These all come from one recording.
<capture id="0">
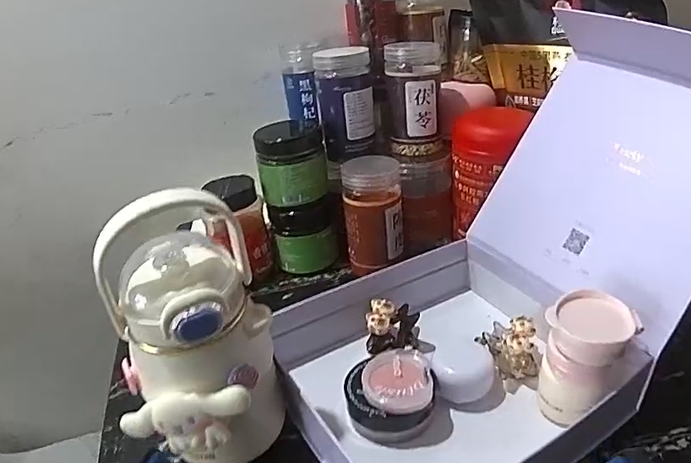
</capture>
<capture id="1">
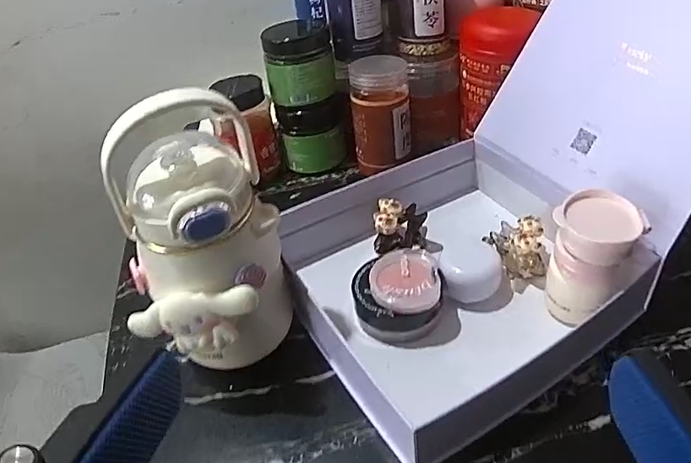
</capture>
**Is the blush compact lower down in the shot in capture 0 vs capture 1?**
yes

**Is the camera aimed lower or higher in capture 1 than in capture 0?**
lower

